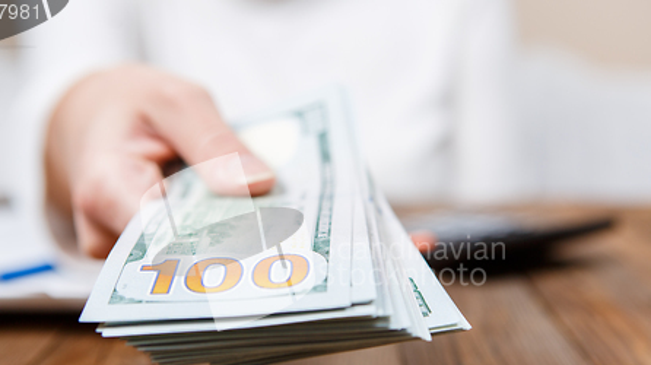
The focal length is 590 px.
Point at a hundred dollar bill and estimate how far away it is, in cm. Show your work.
Location: (244, 262)
Opposite edges: (83, 320), (352, 165)
Size in the image = sqrt((352 - 83)^2 + (320 - 165)^2) = 310 px
Real size: about 8.7 cm
Distance = focal length * real size / size in the image = 590 * 8.7 / 310 = 16.6 cm
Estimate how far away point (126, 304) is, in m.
0.14
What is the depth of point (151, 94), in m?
0.22
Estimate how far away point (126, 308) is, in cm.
14.3
